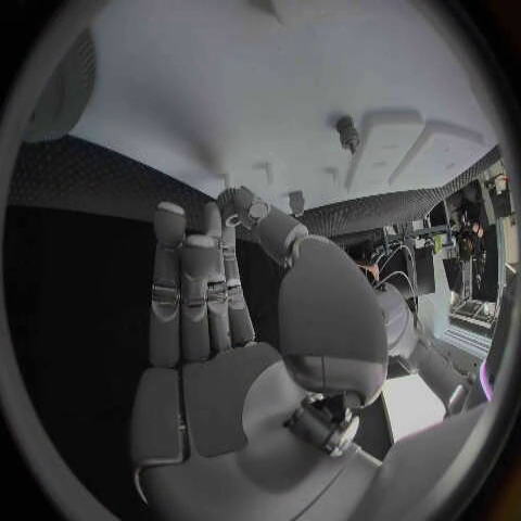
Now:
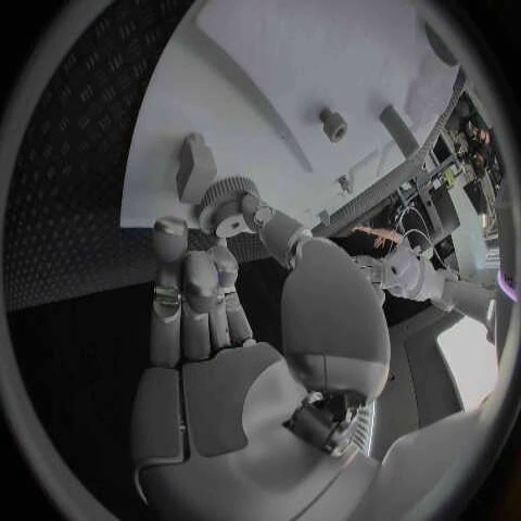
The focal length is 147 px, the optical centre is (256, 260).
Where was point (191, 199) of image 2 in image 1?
moved
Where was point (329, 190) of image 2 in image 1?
[314, 139]
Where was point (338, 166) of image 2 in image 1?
[345, 58]
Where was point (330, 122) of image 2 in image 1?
moved
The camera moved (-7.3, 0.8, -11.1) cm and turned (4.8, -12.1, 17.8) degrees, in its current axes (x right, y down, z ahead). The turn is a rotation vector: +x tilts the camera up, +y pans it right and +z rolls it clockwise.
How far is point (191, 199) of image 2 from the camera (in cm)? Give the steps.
In image 1: it moved, so can't triangulate
Depth: about 6.8 cm
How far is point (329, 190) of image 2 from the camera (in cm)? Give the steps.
In image 1: (314, 139)
Lens distortion: too large to triangulate
Depth: about 20.1 cm
